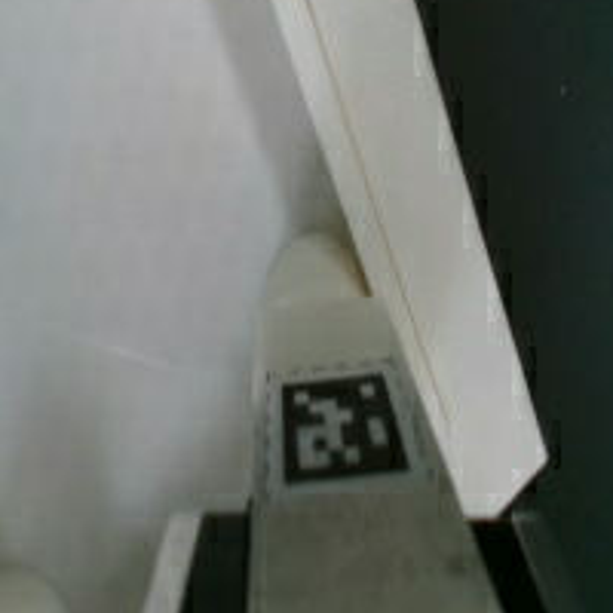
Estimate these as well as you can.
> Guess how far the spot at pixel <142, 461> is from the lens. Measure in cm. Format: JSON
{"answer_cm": 15.7}
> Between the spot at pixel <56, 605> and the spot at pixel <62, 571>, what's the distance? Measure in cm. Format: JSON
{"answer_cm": 0.6}
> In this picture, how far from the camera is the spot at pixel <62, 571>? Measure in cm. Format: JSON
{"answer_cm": 16.3}
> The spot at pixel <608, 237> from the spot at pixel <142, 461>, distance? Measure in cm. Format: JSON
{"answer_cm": 15.4}
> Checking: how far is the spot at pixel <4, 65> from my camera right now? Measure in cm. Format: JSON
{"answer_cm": 13.5}
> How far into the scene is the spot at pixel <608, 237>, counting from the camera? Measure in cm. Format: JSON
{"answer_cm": 15.2}
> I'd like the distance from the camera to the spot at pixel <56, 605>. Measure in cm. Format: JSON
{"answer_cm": 16.2}
